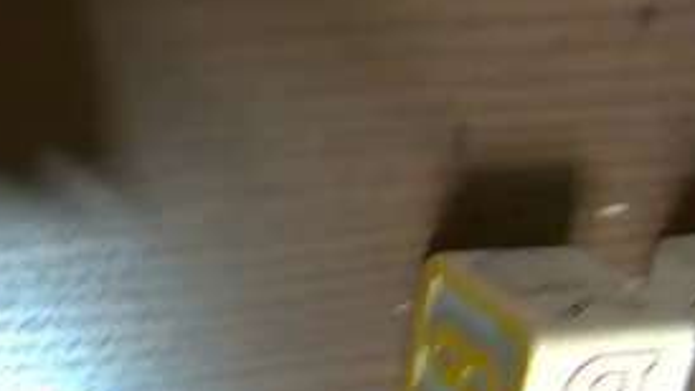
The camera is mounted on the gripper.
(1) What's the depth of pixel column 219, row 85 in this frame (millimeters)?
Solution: Around 123 millimeters.
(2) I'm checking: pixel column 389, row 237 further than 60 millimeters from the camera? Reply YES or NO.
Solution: YES
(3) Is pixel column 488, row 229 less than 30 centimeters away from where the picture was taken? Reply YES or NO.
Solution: YES
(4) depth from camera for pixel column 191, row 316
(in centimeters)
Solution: That's 13 centimeters.
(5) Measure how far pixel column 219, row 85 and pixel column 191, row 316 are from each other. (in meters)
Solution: That's roughly 0.04 meters.
